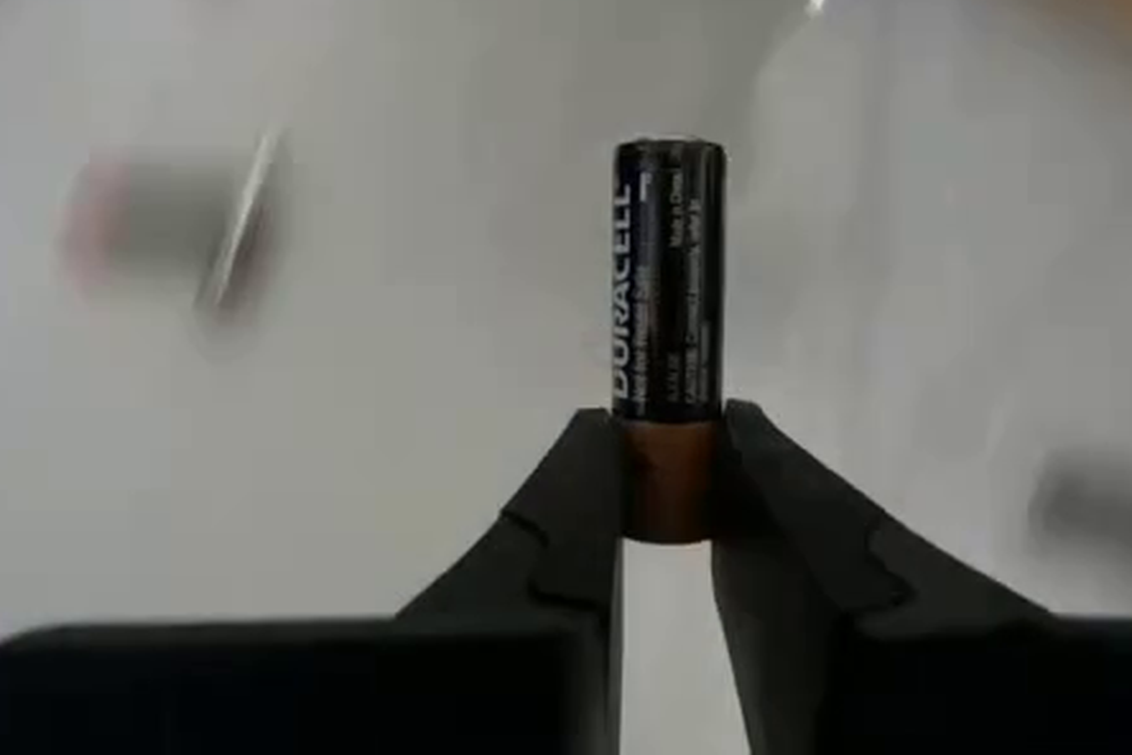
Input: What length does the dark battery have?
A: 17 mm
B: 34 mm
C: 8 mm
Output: B
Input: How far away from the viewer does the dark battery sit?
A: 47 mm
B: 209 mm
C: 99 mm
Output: C
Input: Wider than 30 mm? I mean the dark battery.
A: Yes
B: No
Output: B
